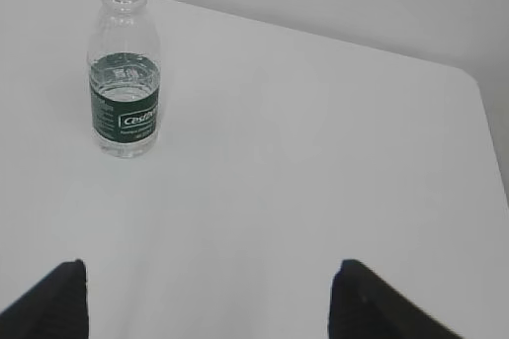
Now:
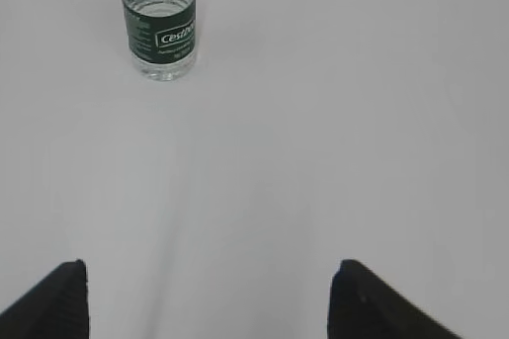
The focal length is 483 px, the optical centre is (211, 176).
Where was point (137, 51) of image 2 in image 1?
[101, 130]
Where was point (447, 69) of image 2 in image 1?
[388, 164]
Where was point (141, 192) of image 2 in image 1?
[93, 268]
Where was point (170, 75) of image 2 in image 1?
[130, 153]
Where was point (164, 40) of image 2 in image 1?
[127, 122]
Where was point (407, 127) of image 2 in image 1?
[352, 216]
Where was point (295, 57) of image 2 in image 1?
[250, 144]
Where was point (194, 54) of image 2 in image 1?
[154, 136]
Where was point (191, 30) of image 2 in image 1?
[153, 114]
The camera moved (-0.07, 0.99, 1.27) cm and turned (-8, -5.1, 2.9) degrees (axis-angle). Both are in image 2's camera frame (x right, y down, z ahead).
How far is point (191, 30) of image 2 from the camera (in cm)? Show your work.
Match in image 1: (153, 114)
Lens distortion: small
Corrected for the turn = (153, 114) rotated by (8, 5.1, -2.9) degrees = (190, 46)
Parallax in y = 46 - 30 = 16 px
Pixels from centre = 46 - 176 = -130 px
Depth = (focal length * move down - pixels from centre * move ahead) / parallax = (483 * 0.99 - (-130) * 1.27) / 16 = (478.17 - (-165.1)) / 16 = 643.27 / 16 = 40.2 cm
